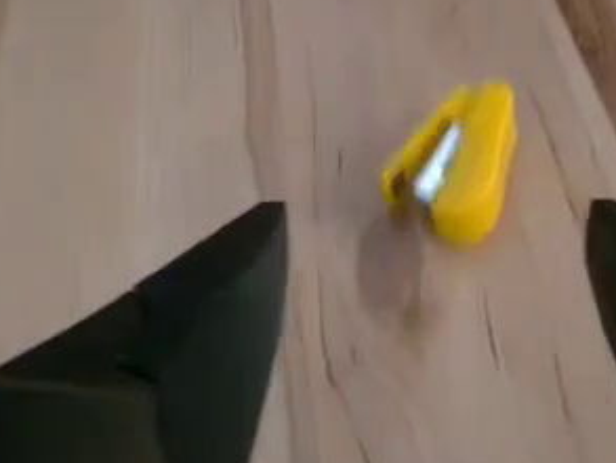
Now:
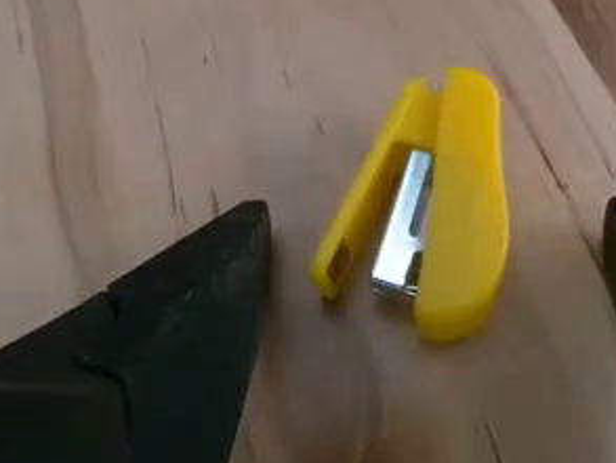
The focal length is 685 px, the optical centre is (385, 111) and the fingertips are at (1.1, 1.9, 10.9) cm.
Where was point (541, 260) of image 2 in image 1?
[535, 208]
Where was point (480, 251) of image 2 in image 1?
[479, 184]
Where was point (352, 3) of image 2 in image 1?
[441, 39]
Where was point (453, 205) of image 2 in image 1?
[469, 156]
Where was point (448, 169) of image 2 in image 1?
[471, 135]
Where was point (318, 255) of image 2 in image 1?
[384, 179]
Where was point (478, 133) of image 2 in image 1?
[494, 115]
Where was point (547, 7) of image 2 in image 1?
[573, 52]
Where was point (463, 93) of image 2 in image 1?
[491, 92]
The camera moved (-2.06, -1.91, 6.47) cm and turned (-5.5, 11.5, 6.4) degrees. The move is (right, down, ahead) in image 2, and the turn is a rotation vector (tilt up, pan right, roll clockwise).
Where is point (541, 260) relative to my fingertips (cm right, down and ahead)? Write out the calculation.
Match in image 1: (535, 208)
Lens distortion: small
With the camera's turn undone = (535, 208) rotated by (5.5, -11.5, -6.4) degrees = (401, 131)
Shift in x = 401 - 541 = -140 px
Pixels from centre = 401 - 385 = 16 px
Depth = (focal length * move right - pixels from centre * move ahead) / shift = (685 * (-2.06) - 16 * 6.47) / (-140) = (-1411.1 - 103.52) / (-140) = -1514.62 / (-140) = 10.8 cm
Right of the camera = (x - centre x) * depth / focal length = (541 - 385) * 10.8 / 685 = 2.5 cm
Down from the camera = (y - centre y) * depth / focal length = (260 - 111) * 10.8 / 685 = 2.3 cm
Offset = (right, down, depth) - fingertips = (2.5, 2.3, 10.8) - (1.1, 1.9, 10.9) = (1.4, 0.4, -0.1) cm
Between the fingers? yes
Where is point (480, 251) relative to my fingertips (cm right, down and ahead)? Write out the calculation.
Match in image 1: (479, 184)
Lens distortion: small
With the camera's turn undone = (479, 184) rotated by (5.5, -11.5, -6.4) degrees = (345, 114)
Shift in y = 114 - 251 = -137 px
Pixels from centre = 114 - 111 = 3 px
Depth = (focal length * move down - pixels from centre * move ahead) / shift = (685 * (-1.91) - 3 * 6.47) / (-137) = (-1308.35 - 19.41) / (-137) = -1327.76 / (-137) = 9.7 cm
Right of the camera = (x - centre x) * depth / focal length = (480 - 385) * 9.7 / 685 = 1.3 cm
Down from the camera = (y - centre y) * depth / focal length = (251 - 111) * 9.7 / 685 = 2.0 cm
Offset = (right, down, depth) - fingertips = (1.3, 2.0, 9.7) - (1.1, 1.9, 10.9) = (0.2, 0.1, -1.2) cm
Between the fingers? yes
